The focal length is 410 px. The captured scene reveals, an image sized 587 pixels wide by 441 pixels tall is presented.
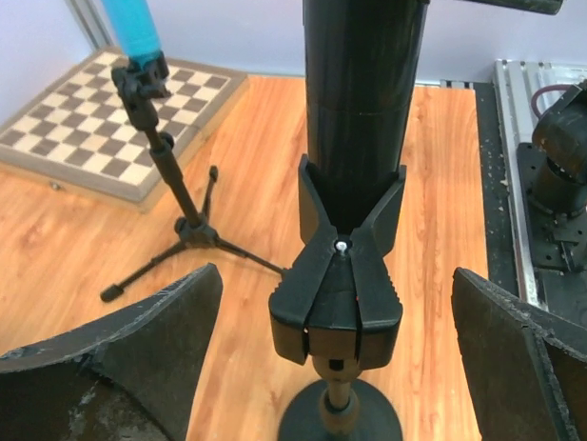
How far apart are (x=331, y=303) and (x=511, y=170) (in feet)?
1.634

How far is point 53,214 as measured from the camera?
1.854 ft

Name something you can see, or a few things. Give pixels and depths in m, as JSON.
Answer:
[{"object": "clip", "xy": [337, 300], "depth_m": 0.119}]

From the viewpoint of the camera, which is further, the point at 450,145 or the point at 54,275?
the point at 450,145

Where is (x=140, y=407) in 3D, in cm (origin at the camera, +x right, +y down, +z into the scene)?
(-3.3, 4.0, 9.2)

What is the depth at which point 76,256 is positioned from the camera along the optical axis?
1.705 ft

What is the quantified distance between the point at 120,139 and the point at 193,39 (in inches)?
11.22

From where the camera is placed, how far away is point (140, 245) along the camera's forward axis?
0.519 metres

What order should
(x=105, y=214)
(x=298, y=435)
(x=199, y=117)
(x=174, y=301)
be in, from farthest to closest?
(x=199, y=117) > (x=105, y=214) > (x=298, y=435) > (x=174, y=301)

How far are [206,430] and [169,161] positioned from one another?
24.7cm

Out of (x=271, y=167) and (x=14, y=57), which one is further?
(x=14, y=57)

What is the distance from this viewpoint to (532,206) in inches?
18.37

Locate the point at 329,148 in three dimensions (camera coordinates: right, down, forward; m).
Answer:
(0.012, -0.024, 0.138)

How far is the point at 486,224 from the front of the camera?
0.486 meters

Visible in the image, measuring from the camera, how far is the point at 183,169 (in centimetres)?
59.1

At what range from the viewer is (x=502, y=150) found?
561 millimetres

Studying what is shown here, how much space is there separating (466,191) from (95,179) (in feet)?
1.576

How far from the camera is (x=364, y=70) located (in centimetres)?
11.7
